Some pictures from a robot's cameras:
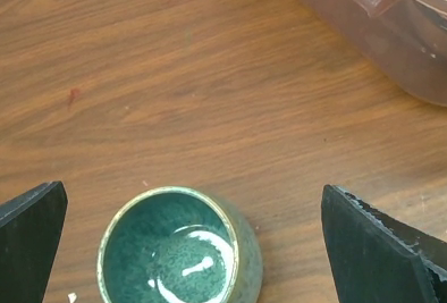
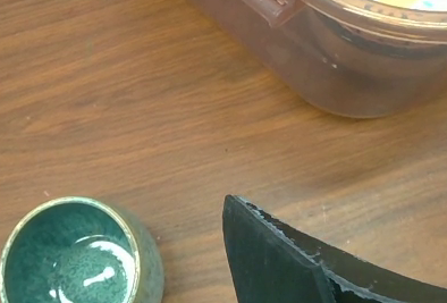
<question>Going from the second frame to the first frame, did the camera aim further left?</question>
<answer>Yes</answer>
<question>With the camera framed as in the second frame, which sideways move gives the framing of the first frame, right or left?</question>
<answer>Left</answer>
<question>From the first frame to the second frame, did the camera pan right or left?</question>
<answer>Right</answer>
